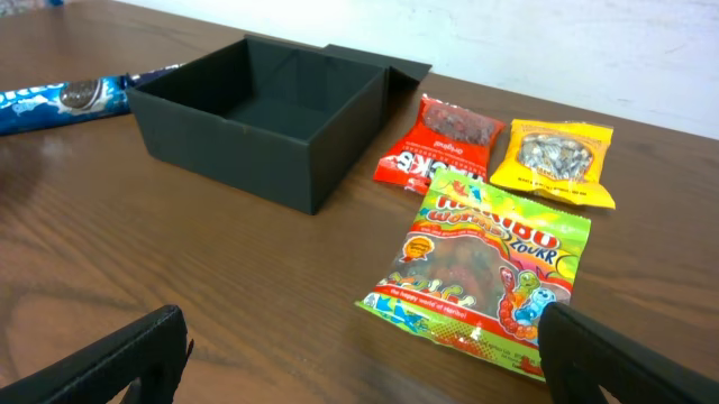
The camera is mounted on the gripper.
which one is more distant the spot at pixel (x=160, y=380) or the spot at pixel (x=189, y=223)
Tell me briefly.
My answer is the spot at pixel (x=189, y=223).
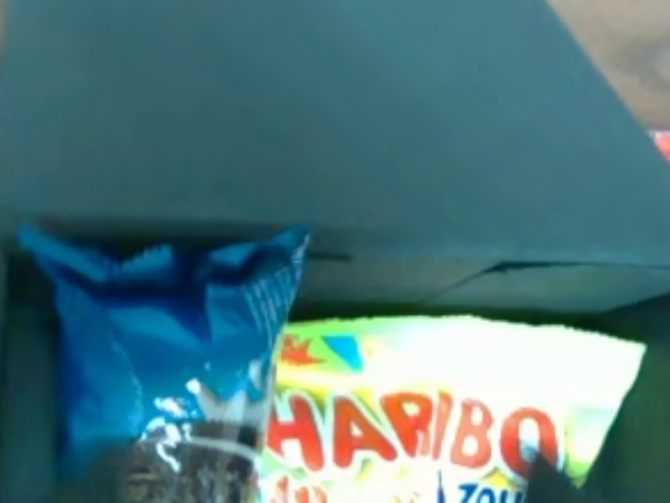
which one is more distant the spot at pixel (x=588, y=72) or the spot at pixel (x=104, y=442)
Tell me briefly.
My answer is the spot at pixel (x=588, y=72).
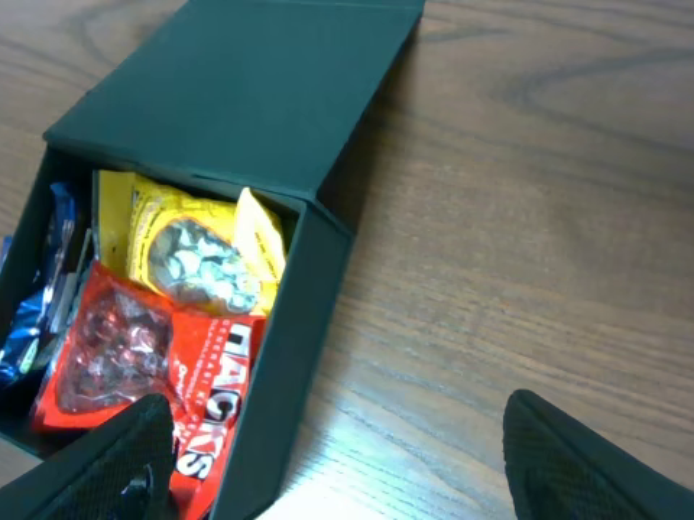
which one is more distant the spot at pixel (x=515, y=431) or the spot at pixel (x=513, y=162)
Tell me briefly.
My answer is the spot at pixel (x=513, y=162).
